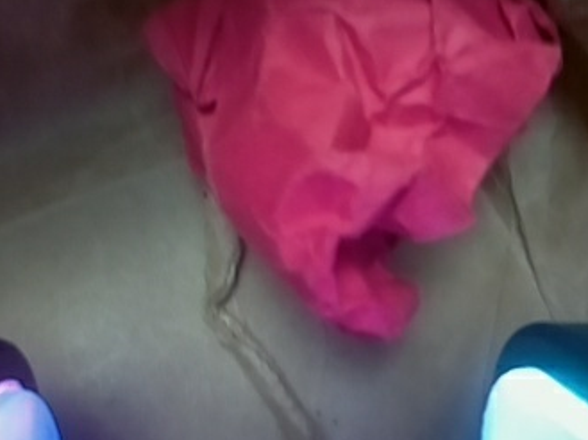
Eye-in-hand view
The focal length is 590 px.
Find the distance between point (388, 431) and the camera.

I'd estimate 3.9 in.

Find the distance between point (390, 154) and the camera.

I'd estimate 2.4 in.

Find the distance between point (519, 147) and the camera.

I'd estimate 4.2 in.

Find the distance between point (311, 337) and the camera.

I'd estimate 3.9 in.

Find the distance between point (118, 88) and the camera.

I'd estimate 4.0 in.

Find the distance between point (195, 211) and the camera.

I'd estimate 4.0 in.

